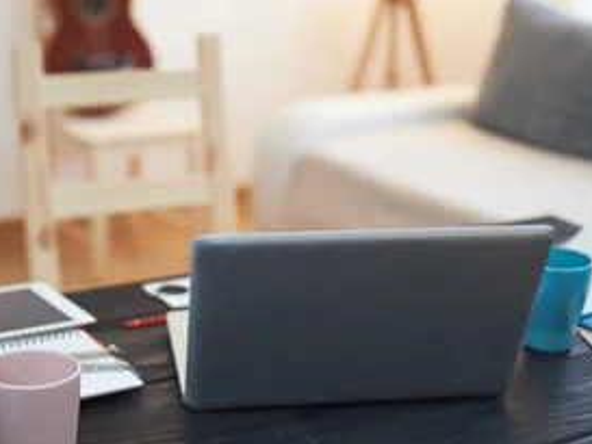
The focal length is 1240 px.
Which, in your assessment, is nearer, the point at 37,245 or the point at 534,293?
the point at 534,293

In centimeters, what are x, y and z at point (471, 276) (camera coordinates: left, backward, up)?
(-16, -116, -5)

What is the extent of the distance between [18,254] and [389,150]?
3.88ft

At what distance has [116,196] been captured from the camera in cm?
189

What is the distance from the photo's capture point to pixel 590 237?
256 centimetres

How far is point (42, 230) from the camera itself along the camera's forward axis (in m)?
1.79

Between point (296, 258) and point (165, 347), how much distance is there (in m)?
0.29

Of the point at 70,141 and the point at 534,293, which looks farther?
the point at 70,141

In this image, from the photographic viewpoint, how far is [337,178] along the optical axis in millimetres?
3138

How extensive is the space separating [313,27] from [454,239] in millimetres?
3311

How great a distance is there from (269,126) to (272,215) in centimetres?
24

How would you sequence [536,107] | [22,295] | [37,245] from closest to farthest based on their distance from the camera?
[22,295] < [37,245] < [536,107]

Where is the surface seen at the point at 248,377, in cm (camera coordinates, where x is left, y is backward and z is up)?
(5, -119, -15)

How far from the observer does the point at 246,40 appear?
4.24 metres

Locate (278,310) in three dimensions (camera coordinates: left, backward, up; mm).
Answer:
(16, -1146, -82)

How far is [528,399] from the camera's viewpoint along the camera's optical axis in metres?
1.26

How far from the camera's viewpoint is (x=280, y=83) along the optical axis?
436cm

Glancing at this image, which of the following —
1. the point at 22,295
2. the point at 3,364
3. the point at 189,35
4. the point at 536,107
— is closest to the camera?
the point at 3,364

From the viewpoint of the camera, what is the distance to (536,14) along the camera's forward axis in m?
3.35

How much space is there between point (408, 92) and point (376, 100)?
17 centimetres

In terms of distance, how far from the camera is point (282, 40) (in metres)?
4.32

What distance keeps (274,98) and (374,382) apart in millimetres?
3200
